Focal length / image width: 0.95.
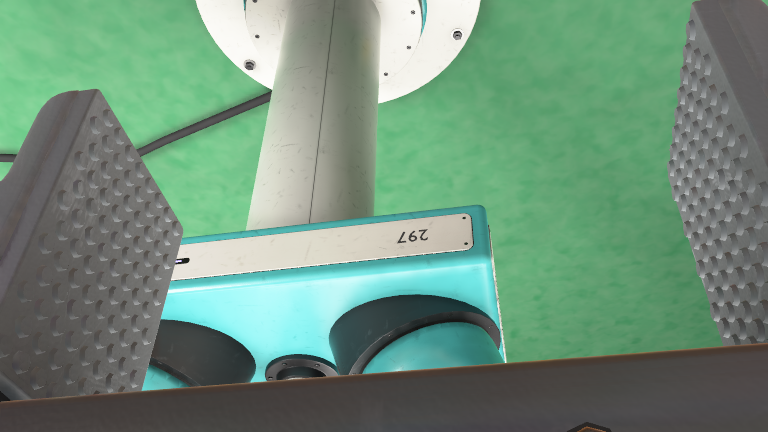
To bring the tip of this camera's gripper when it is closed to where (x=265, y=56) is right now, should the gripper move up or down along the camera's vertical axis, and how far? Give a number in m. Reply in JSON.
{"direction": "up", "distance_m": 0.282}

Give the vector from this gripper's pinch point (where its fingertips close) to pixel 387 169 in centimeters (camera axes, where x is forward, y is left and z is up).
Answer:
(165.1, -0.6, 9.8)

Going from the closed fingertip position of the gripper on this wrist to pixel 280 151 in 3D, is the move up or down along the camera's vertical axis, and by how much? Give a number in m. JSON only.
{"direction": "up", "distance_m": 0.072}

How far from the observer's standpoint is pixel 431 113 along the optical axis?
1648 mm

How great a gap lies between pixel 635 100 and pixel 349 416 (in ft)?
5.45

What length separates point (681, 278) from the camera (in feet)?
6.83

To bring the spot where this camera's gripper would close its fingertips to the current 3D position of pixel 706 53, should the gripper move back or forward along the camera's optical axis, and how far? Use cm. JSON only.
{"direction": "back", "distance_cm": 2.6}

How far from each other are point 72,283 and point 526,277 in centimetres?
204.2

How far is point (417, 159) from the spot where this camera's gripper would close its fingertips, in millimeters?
1631

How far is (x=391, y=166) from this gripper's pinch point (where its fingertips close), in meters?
1.65

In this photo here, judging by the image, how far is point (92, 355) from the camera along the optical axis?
0.11m

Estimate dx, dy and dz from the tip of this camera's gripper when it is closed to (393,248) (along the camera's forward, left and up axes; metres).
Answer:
(0.614, -0.007, -0.048)

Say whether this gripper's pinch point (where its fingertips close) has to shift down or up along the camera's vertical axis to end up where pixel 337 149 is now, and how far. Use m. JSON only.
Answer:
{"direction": "up", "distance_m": 0.074}

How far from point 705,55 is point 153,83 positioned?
1614 millimetres

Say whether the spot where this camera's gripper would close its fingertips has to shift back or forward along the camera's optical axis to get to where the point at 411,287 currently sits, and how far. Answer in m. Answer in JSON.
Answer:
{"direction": "forward", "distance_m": 0.618}

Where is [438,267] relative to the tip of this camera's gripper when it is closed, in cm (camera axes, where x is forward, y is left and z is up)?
(59.4, -5.1, -6.6)

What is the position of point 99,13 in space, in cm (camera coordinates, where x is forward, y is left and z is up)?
(147.0, 56.9, 40.5)

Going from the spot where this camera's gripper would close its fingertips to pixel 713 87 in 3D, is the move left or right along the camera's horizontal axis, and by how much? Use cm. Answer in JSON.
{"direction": "right", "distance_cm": 4.4}

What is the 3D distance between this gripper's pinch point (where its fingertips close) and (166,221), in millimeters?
49

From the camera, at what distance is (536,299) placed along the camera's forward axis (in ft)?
7.13
